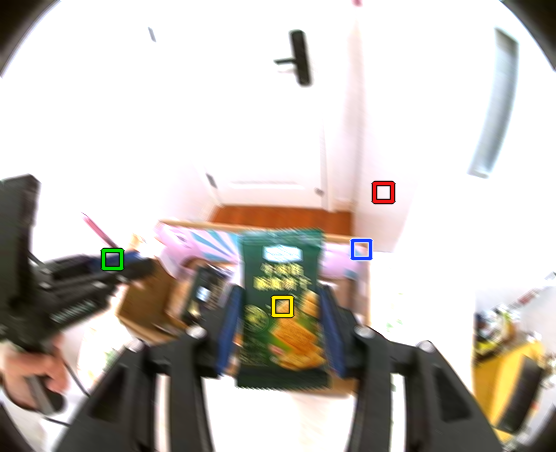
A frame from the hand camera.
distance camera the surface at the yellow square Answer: Its depth is about 105mm.
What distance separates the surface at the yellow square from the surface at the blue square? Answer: Just about 162mm.
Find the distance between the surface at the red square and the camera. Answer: Roughly 447mm.
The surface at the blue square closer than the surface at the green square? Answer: No.
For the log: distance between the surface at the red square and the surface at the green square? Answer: My estimate is 513mm.
